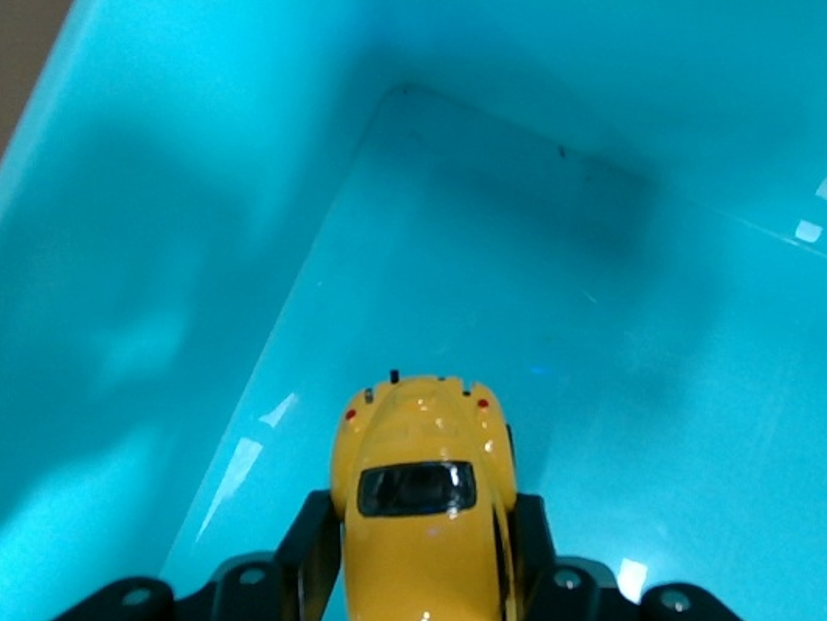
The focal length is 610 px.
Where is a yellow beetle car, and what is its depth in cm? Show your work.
Location: (422, 473)
Opposite edges: (344, 526), (508, 524)
Size in pixels = √((508 - 344)² + (526 - 524)²) = 164 px
Actual size ≈ 3.9 cm
Depth = focal length × actual size / size in pixels = 610 × 3.9 / 164 = 14.5 cm
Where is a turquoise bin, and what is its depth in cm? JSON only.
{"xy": [632, 181], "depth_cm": 18.0}
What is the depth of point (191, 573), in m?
0.194
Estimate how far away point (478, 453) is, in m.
0.147
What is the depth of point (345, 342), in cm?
19.1
